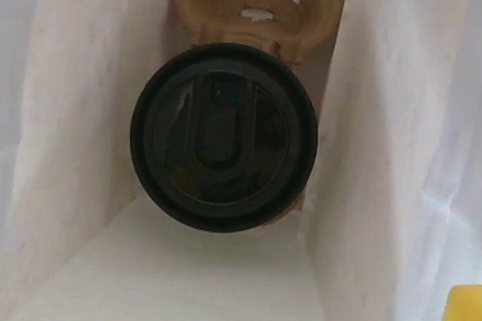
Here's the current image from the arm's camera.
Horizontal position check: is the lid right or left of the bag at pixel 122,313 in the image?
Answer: right
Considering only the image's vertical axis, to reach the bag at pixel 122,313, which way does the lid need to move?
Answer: down
